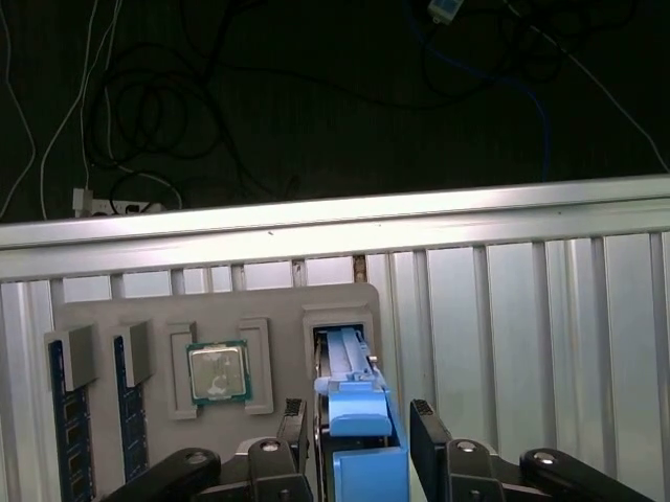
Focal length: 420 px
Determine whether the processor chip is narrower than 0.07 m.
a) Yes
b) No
a
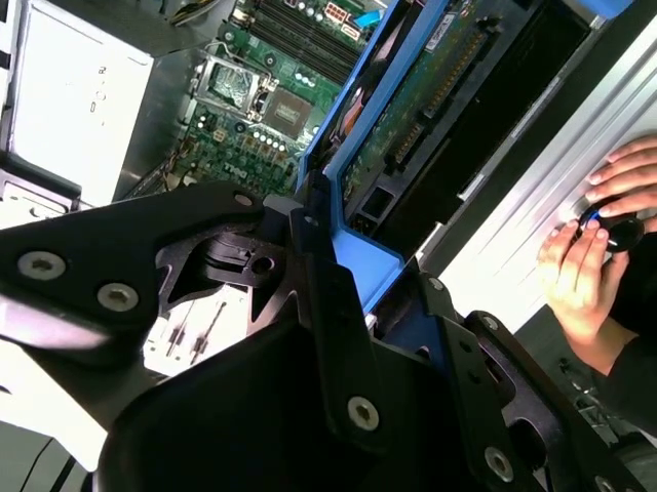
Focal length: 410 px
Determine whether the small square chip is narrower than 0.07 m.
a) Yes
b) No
a
